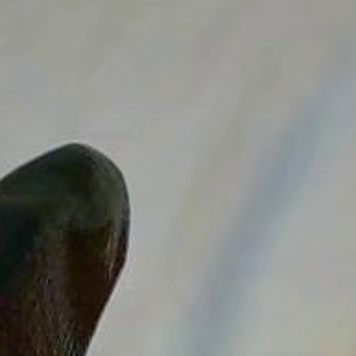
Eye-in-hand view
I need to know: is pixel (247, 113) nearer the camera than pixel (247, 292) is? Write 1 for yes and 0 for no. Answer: 0
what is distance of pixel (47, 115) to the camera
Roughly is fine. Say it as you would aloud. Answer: forty-six centimetres
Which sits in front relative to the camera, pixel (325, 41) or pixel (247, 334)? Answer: pixel (247, 334)
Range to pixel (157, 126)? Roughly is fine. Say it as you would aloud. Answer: forty-four centimetres
